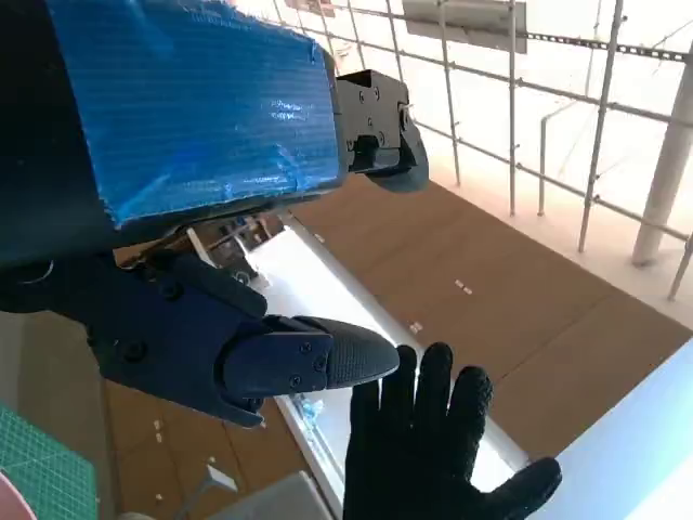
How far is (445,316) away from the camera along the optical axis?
88.98 inches

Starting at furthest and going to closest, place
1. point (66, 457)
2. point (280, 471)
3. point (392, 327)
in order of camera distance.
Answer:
point (392, 327)
point (280, 471)
point (66, 457)

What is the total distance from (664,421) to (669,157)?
160.5 cm

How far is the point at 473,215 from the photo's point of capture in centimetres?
271.3

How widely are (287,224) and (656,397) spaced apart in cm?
258.3

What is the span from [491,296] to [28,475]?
7.044 ft

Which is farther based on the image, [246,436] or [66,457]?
[246,436]

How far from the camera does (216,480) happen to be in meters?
1.210

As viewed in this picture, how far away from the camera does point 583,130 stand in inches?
101.89

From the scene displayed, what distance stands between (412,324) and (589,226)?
4.401 feet

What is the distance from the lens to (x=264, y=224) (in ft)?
11.442

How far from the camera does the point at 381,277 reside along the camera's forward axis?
2553 mm

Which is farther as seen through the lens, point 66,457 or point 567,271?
point 567,271

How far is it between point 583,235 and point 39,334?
117.80 inches

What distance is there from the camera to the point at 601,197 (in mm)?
2650

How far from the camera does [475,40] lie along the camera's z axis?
9.238 ft

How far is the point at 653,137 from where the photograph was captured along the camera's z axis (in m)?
2.318

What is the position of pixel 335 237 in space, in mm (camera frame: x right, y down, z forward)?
(-68, -168, 2885)

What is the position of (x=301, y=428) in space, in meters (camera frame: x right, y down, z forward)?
(-0.190, 0.723, 1.848)

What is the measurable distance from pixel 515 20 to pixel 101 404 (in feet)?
10.380

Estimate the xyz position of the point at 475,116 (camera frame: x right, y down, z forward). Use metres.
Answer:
(0.979, -1.096, 3.171)

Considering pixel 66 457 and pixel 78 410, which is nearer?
pixel 66 457

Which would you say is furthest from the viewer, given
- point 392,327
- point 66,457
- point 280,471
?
point 392,327
